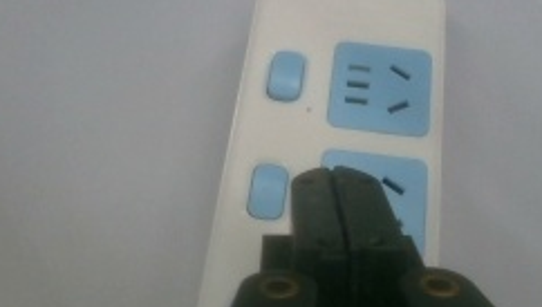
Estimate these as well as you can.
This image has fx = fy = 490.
* **d(the spot at pixel x=484, y=252, the strip @ x=352, y=30) (millimetres):** 95
* **depth of the spot at pixel x=189, y=231 (millimetres):** 182
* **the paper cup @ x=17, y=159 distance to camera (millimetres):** paper cup not visible
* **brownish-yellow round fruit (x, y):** no brownish-yellow round fruit visible
* **depth to the spot at pixel x=525, y=162 (millimetres):** 189
